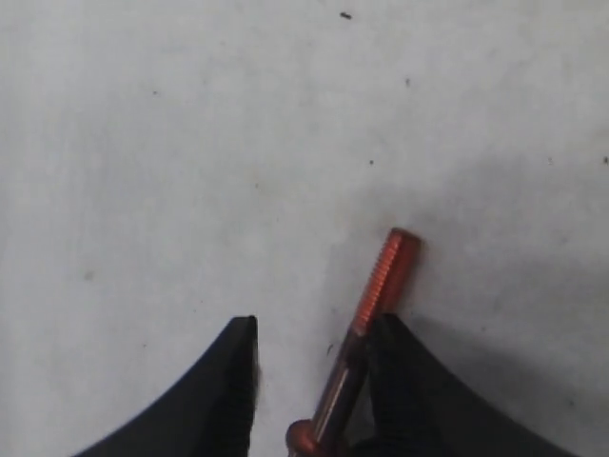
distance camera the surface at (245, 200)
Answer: 0.152 m
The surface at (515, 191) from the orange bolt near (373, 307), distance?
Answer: 0.045 m
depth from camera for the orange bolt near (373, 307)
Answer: 0.117 m
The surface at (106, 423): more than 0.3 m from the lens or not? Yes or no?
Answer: no
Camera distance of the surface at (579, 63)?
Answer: 0.106 m
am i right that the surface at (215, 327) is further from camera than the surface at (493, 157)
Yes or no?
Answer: yes
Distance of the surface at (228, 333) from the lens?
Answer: 0.097 m
